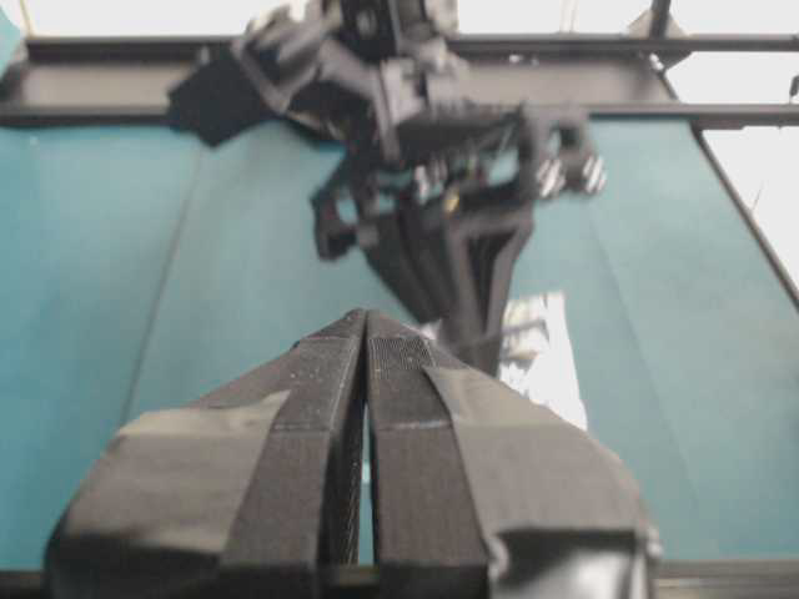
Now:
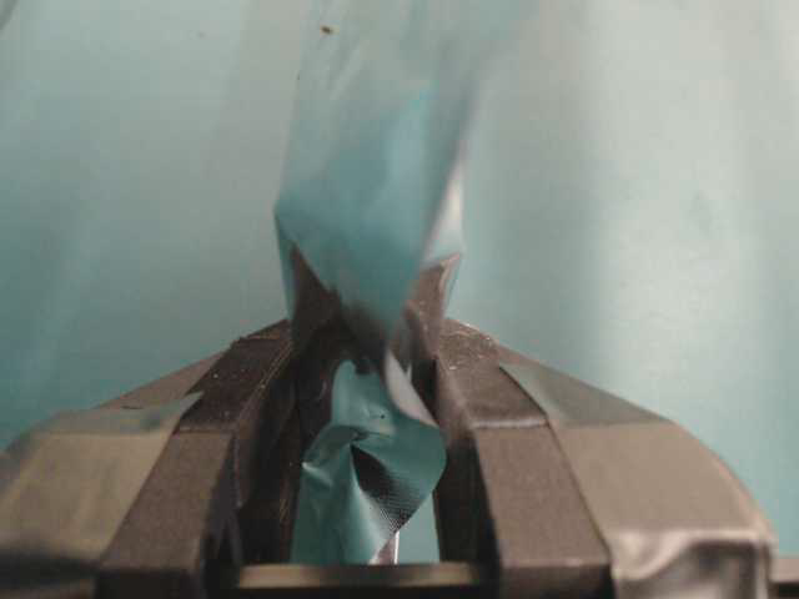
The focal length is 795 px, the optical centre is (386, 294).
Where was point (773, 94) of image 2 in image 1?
[512, 336]
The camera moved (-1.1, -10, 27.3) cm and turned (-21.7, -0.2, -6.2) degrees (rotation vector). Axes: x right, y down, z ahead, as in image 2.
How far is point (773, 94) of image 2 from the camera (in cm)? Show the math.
Same point in image 1: (512, 336)
Lens distortion: small
Corrected for the turn = (512, 336) rotated by (21.7, 0.2, 6.2) degrees = (533, 41)
Parallax in x = 533 - 773 = -240 px
Pixels from centre = 533 - 386 = 147 px
Depth = (focal length * move right - pixels from centre * move ahead) / parallax = (795 * (-1.1) - 147 * 27.3) / (-240) = (-874.5 - 4013.1) / (-240) = -4887.6 / (-240) = 20.4 cm
